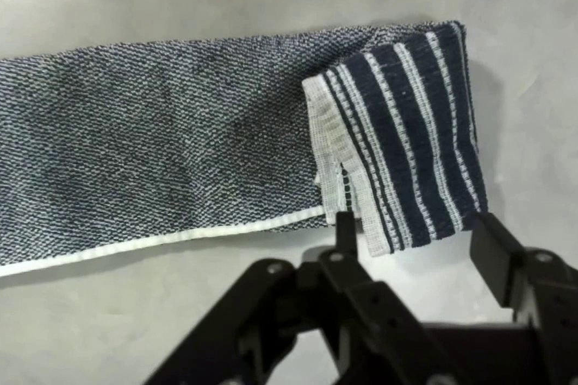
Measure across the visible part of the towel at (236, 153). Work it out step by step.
Actual span ≈ 13.7 cm
Endpoints: (230, 38), (241, 233)
Span in pixels = √((241 − 230)² + (233 − 38)²) = 195 px
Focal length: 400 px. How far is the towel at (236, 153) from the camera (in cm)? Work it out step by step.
Distance from the camera = focal length × actual span ÷ span in pixels = 400 × 13.7 ÷ 195 = 28.1 cm
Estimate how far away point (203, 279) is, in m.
0.318
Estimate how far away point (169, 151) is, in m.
0.287
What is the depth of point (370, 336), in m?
0.085
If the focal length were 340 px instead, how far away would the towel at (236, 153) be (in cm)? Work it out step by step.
Distance from the camera = focal length × actual span ÷ span in pixels = 340 × 13.7 ÷ 195 = 23.9 cm
